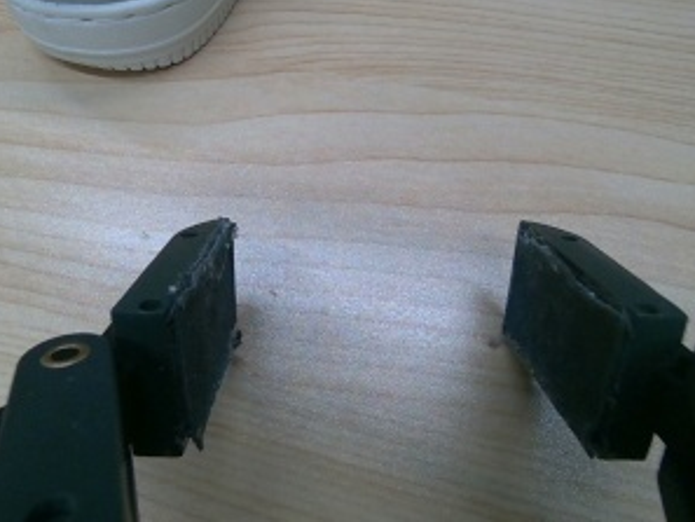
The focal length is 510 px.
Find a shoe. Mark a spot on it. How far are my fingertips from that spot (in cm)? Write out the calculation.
Where the fingertips would meet: at (371, 270), depth ≈ 11.2 cm
Shoe: at (111, 12), depth ≈ 12.2 cm
Ahead = object depth − fingertip depth = 12.2 − 11.2 = 1.0 cm
Right of the fingertips ≈ -6.2 cm
Down from the fingertips ≈ -6.2 cm
Straight-line distance = √(ahead² + right² + down²) = √(1.0² + (-6.2)² + (-6.2)²) = 8.8 cm
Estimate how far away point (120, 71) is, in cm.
14.2
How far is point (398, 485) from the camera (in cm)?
9.2
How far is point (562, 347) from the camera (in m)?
0.075
